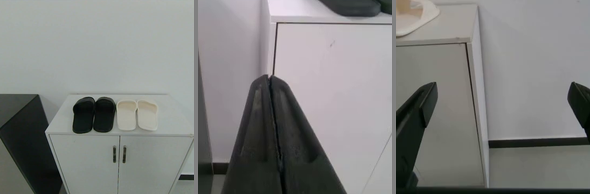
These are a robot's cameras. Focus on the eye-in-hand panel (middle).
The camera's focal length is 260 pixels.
The depth of pixel (323, 71) is 42.1 centimeters.
The distance between the lens and pixel (332, 104) is 46.5 centimeters.
From where the picture was taken, the white cabinet near (351, 100) is about 46.6 centimeters away.
